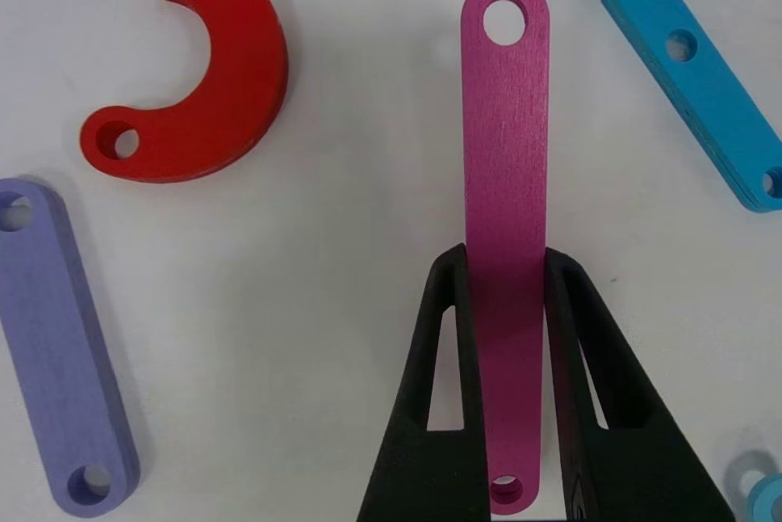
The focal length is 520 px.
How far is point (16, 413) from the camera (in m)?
0.134
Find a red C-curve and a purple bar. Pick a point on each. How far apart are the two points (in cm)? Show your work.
Red C-curve: at (201, 104), depth: about 13.4 cm
Purple bar: at (51, 347), depth: about 13.0 cm
Gap in the image plane: about 7.2 cm
Depth gap = 13.4 - 13.0 = 0.4 cm
Total distance = sqrt(gap in the image plane^2 + depth gap^2) = sqrt(7.2^2 + 0.4^2) = 7.2 cm
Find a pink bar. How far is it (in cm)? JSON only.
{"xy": [504, 121], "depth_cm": 11.1}
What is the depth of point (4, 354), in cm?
13.4
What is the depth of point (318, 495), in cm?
14.3
